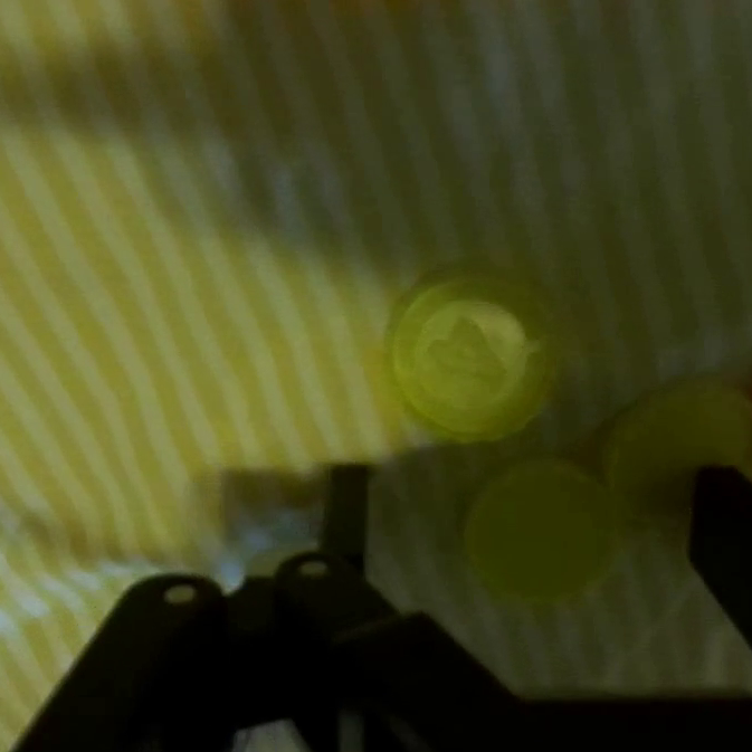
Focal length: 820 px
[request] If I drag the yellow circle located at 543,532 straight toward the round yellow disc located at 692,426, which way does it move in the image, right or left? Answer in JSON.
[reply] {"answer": "right"}
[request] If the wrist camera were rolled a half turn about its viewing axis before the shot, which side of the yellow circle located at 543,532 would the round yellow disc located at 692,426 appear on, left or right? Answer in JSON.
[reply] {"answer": "left"}
